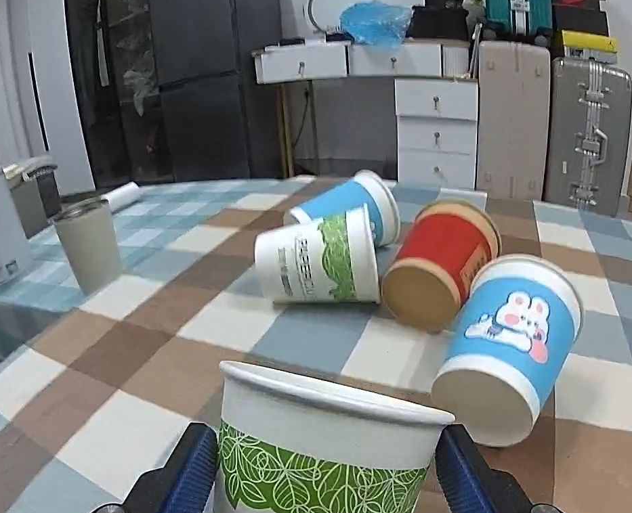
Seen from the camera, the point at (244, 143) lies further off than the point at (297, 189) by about 1.498 m.
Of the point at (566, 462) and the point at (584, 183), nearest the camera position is the point at (566, 462).
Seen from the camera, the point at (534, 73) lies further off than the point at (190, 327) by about 1.205 m.
